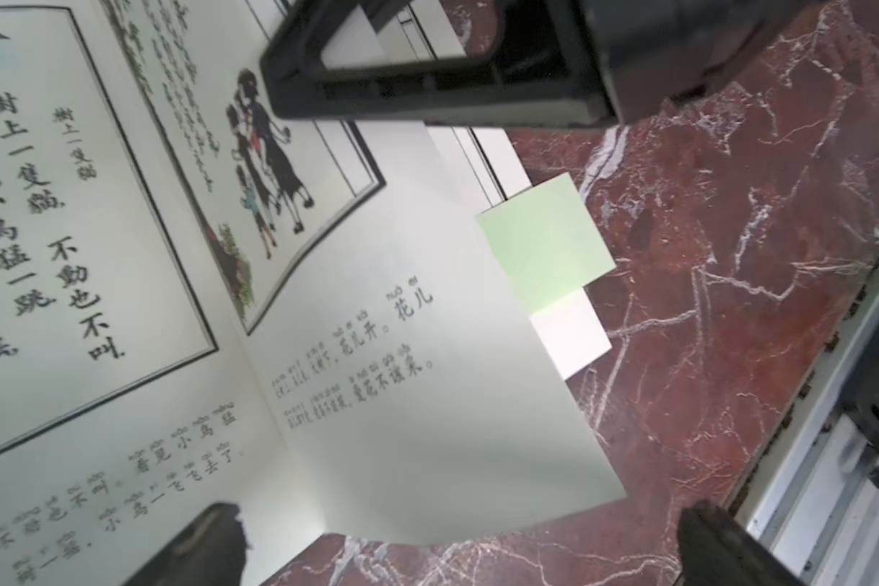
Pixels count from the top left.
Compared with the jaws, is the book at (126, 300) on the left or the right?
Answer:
left
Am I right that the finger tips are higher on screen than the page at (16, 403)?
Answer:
no
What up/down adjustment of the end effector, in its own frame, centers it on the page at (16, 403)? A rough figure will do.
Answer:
down 2 inches
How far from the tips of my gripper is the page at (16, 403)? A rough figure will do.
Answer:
about 8 inches
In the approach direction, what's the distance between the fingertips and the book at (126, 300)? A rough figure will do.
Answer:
about 4 inches
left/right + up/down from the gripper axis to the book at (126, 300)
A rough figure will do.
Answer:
left 6 inches, down 1 inch
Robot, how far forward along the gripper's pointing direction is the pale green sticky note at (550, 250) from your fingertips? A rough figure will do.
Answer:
about 7 inches
